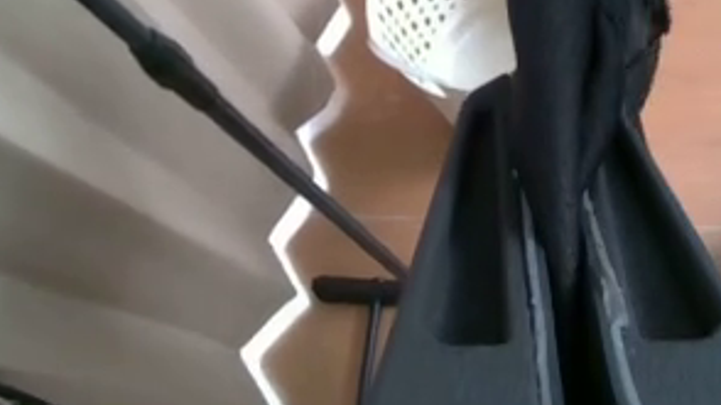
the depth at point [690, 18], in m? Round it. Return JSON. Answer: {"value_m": 1.4}
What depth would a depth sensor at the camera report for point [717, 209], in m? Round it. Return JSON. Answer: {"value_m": 1.2}
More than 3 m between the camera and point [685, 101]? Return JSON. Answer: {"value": false}
